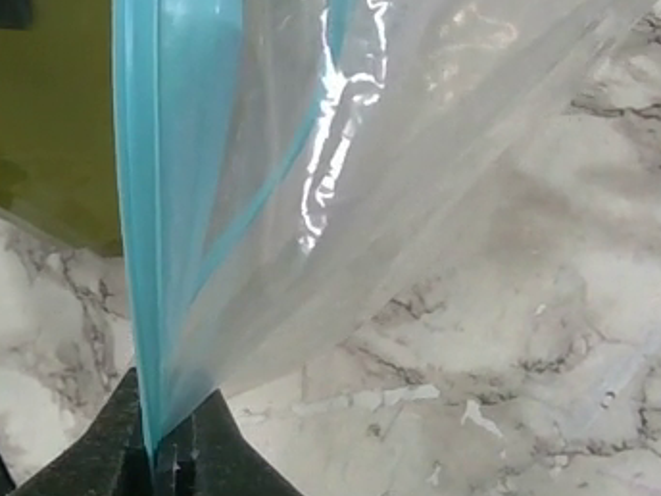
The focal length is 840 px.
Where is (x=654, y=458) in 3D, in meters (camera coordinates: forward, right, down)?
(0.270, 0.098, 0.065)

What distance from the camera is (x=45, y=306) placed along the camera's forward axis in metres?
0.450

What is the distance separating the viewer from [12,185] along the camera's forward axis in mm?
354

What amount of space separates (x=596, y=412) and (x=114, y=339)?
23.3 cm

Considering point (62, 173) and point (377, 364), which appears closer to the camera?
point (377, 364)

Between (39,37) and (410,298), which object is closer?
(39,37)

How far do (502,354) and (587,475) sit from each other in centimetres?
5.1

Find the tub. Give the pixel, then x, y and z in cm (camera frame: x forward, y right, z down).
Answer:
(2, 102), at (31.7, -13.0, -5.8)

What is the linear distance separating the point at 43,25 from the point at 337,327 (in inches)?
6.44

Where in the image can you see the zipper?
[173,102]

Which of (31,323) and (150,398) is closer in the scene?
(150,398)

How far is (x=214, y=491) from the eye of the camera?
0.287 feet

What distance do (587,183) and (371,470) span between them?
0.132 metres

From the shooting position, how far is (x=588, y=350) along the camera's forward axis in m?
0.295

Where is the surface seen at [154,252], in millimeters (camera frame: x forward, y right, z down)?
(104, -22, 1)

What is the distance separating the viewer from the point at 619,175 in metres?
0.320

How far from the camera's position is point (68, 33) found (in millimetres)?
312

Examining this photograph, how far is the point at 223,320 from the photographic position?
120 millimetres

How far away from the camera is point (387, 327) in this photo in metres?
0.337
